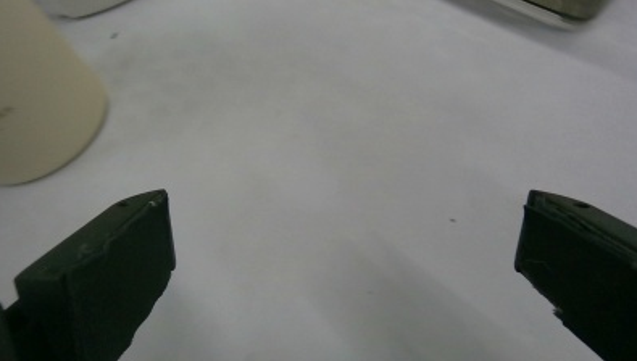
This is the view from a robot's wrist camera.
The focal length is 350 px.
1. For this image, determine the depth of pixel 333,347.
Approx. 0.127 m.
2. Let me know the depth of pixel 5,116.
Approx. 0.142 m.
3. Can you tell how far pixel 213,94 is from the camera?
Approx. 0.192 m.
